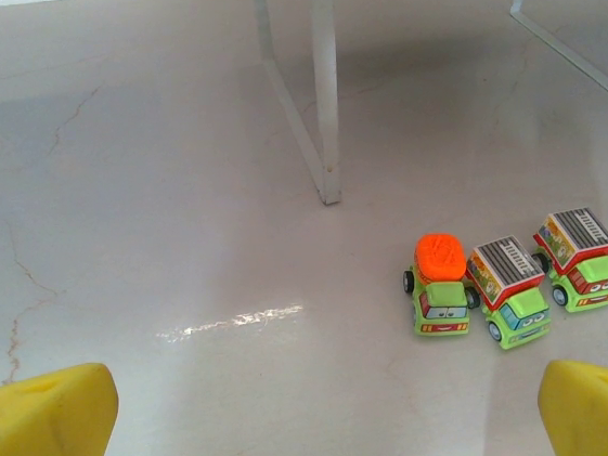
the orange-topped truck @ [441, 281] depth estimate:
22 centimetres
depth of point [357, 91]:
39 centimetres
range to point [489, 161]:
32 centimetres
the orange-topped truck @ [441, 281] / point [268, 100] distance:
24 centimetres
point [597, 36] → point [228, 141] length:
39 centimetres
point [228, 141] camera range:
35 centimetres
